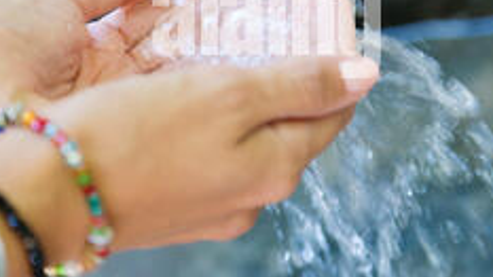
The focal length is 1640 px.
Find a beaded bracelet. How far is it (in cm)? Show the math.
Pixel: (79, 174)
Endpoints: (15, 102), (104, 259)
Size in the image = sqrt((104 - 15)^2 + (259 - 102)^2) = 180 px
Real size: about 6.7 cm
Depth = focal length * real size / size in the image = 1640 * 6.7 / 180 = 61.0 cm
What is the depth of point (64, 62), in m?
0.740
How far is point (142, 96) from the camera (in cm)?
61.8
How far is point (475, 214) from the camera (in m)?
0.888
